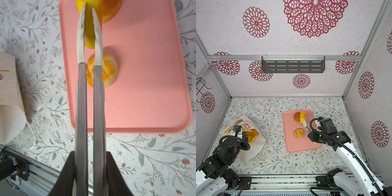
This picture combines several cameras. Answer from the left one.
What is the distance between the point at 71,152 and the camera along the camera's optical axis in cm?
7.5

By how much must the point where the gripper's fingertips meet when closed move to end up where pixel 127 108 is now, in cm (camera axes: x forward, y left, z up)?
(15.8, -7.2, 2.6)

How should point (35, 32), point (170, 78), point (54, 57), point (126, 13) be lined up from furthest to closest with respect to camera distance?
point (35, 32)
point (54, 57)
point (126, 13)
point (170, 78)

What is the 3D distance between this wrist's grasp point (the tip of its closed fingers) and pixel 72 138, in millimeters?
247

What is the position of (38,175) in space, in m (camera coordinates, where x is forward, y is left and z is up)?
(0.394, 0.218, -0.266)

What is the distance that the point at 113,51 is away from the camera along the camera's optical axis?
26.2 centimetres

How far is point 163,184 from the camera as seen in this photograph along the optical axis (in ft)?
0.75

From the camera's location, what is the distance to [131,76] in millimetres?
247

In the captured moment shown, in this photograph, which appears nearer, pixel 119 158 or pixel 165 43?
pixel 165 43

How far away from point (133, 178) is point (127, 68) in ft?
0.75

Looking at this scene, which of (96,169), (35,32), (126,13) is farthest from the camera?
(35,32)

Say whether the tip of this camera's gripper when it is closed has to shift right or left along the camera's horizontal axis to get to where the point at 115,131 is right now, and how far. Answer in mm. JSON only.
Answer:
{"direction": "right", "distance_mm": 47}

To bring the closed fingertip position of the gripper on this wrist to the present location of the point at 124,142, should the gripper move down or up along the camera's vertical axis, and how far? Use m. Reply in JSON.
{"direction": "down", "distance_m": 0.047}

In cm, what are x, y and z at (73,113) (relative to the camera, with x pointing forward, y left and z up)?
(31.4, 7.2, -4.2)

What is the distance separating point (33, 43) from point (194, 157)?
538 millimetres

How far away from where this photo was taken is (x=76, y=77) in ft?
1.02

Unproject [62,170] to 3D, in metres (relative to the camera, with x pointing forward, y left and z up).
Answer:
(0.062, 0.020, -0.039)

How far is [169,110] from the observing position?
219 mm

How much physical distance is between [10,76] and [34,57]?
105mm

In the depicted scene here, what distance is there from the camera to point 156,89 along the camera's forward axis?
0.745 ft

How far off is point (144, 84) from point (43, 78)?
0.32m

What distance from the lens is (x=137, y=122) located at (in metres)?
0.24

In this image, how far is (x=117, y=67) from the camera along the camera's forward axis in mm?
239

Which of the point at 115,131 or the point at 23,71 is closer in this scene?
the point at 115,131

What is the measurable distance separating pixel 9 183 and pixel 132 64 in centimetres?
68.7

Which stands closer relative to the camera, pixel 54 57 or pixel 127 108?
pixel 127 108

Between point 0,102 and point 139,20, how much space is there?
0.41 metres
